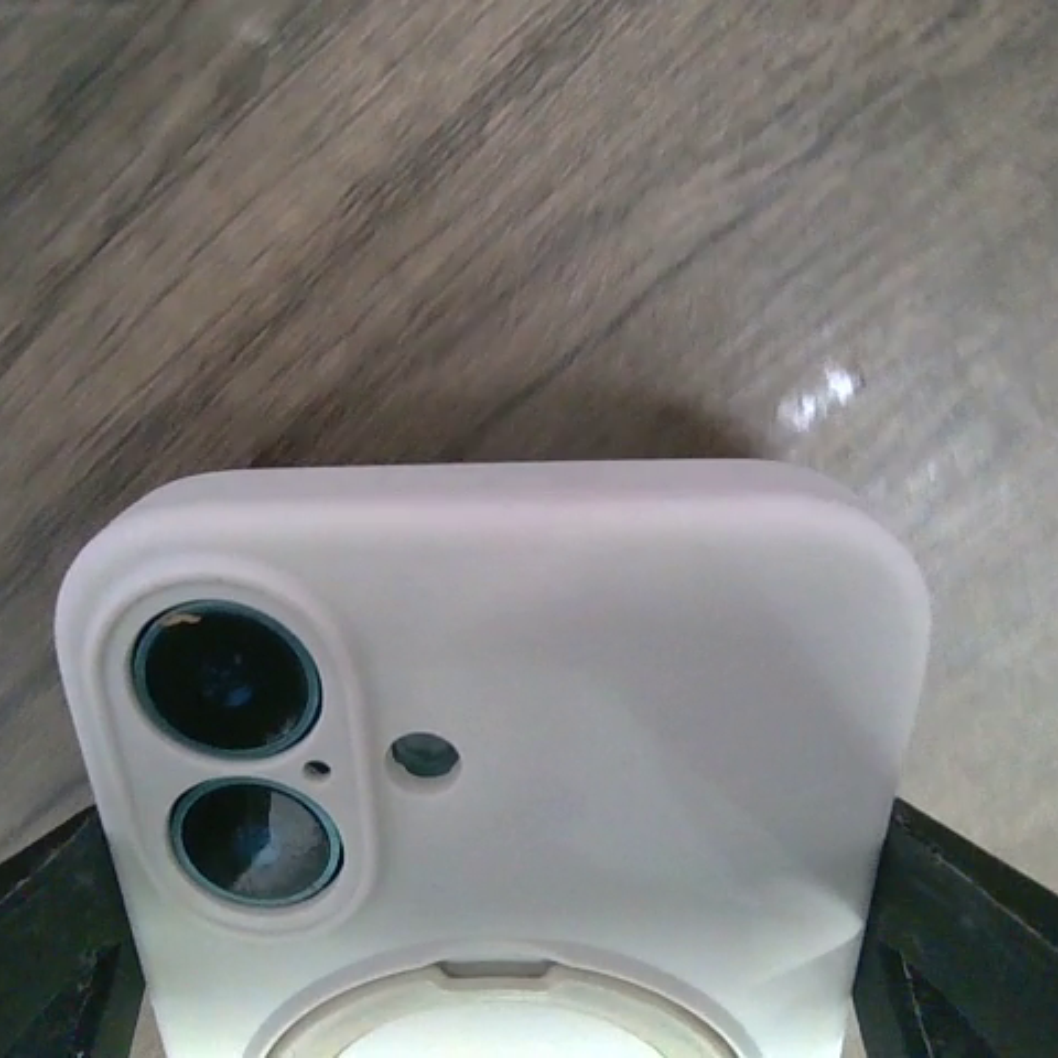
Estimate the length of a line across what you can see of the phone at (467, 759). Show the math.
Real size ≈ 7.2 cm
Endpoints: (87, 759), (898, 759)
Apparent size = 898 - 87 = 811 px
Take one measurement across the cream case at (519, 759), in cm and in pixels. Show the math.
Real size ≈ 7.2 cm
Endpoints: (84, 759), (900, 759)
Apparent size = 900 - 84 = 816 px
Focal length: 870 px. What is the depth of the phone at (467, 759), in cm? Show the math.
Depth = focal length * real size / apparent size = 870 * 7.2 / 811 = 7.7 cm
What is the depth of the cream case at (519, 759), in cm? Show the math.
Depth = focal length * real size / apparent size = 870 * 7.2 / 816 = 7.7 cm
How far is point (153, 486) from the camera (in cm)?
8.9
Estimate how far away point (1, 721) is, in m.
0.10
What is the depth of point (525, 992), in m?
0.08
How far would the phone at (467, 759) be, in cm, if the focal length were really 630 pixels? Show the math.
Depth = focal length * real size / apparent size = 630 * 7.2 / 811 = 5.6 cm
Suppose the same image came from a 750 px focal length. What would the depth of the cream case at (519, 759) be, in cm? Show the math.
Depth = focal length * real size / apparent size = 750 * 7.2 / 816 = 6.6 cm
